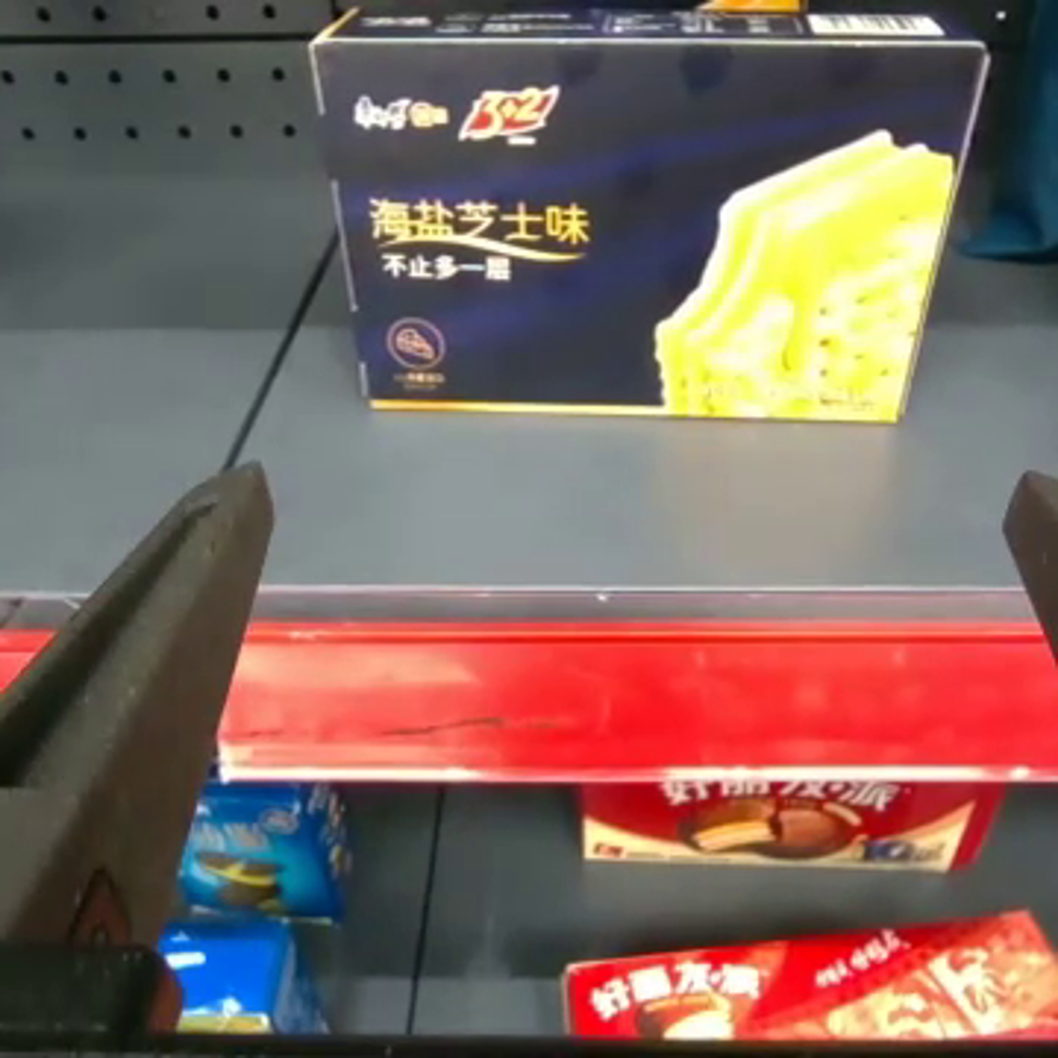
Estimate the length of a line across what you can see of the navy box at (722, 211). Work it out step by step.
Real size ≈ 18.4 cm
Endpoints: (332, 201), (952, 218)
Size in the image = √((952 - 332)² + (218 - 201)²) = 620 px
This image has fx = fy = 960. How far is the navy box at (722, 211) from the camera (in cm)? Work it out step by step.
Depth = focal length · real size / size in the image = 960 · 18.4 / 620 = 28.5 cm
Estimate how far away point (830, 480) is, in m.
0.290
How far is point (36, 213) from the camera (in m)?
0.427
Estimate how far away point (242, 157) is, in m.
0.471
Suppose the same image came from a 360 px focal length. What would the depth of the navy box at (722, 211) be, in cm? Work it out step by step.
Depth = focal length · real size / size in the image = 360 · 18.4 / 620 = 10.7 cm
